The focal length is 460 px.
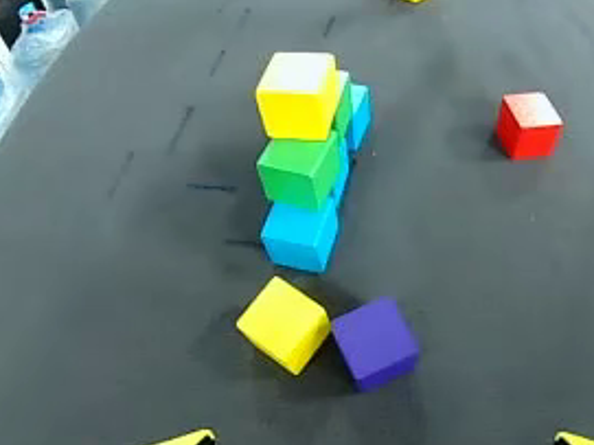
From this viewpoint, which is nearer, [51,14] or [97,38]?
[97,38]

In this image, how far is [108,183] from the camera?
314mm

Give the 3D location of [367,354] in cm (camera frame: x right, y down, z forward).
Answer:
(2.9, 5.6, 19.0)

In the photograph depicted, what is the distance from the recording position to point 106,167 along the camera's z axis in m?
0.32

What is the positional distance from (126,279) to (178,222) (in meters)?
0.05

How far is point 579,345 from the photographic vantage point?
0.20m

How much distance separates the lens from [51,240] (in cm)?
29.8

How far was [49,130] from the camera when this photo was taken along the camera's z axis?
36.8cm

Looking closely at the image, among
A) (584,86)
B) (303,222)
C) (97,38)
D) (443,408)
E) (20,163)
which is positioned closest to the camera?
(443,408)

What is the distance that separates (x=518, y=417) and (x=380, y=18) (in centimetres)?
32.9

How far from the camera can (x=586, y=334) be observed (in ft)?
0.66

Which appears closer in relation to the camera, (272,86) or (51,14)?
(272,86)

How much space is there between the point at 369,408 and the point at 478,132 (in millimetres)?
189

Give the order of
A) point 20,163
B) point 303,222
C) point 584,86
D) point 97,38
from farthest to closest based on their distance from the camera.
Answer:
point 97,38
point 20,163
point 584,86
point 303,222

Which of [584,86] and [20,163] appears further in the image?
[20,163]

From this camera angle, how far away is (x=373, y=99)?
313 mm

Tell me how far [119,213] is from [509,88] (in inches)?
11.29

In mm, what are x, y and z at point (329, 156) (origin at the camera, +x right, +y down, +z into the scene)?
(15, -32, 224)

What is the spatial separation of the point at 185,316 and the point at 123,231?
80 mm

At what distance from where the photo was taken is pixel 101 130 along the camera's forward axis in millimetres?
349

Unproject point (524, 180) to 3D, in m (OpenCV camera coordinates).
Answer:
(0.138, -0.028, 0.257)

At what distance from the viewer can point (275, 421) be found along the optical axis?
0.683 feet

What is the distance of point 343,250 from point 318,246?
0.03m
